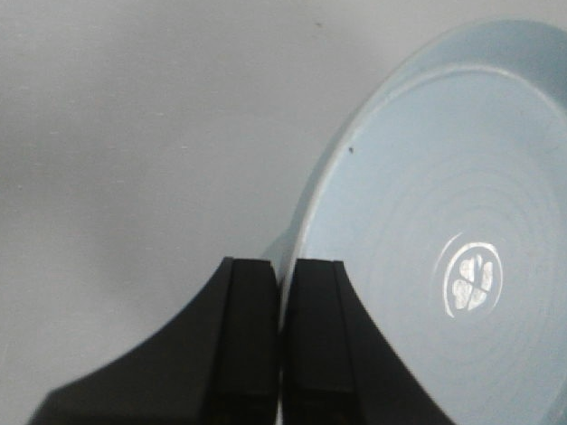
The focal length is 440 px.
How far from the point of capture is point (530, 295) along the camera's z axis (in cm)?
17.1

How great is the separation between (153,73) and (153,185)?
0.047 meters

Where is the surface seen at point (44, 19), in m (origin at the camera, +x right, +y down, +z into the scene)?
(-0.090, -0.073, 0.166)

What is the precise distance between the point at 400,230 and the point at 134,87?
0.122 metres

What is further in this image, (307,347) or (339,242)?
(339,242)

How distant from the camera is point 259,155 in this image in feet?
0.697

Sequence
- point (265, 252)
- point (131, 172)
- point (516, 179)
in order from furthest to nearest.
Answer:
1. point (265, 252)
2. point (131, 172)
3. point (516, 179)

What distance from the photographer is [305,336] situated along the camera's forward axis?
0.085 metres

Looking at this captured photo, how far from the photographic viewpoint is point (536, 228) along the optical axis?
0.551ft

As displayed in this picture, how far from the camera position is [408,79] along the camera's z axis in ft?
0.433

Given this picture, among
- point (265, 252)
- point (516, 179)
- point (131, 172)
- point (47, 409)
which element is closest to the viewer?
point (47, 409)

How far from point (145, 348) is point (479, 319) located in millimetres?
126

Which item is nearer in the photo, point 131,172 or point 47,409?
point 47,409

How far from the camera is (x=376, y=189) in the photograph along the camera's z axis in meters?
0.136

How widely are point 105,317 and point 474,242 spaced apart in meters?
0.144

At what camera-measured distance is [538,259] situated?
17.1 cm

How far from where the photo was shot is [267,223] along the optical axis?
0.708ft

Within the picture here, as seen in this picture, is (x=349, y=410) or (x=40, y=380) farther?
(x=40, y=380)

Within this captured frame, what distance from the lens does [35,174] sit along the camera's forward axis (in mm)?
168

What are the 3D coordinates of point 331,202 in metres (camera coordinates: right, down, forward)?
(0.014, -0.003, 0.129)

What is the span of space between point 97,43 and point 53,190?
6.0 centimetres

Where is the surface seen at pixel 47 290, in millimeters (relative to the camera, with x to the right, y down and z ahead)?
(-90, 30, 172)

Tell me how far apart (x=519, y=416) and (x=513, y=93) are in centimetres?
12.4
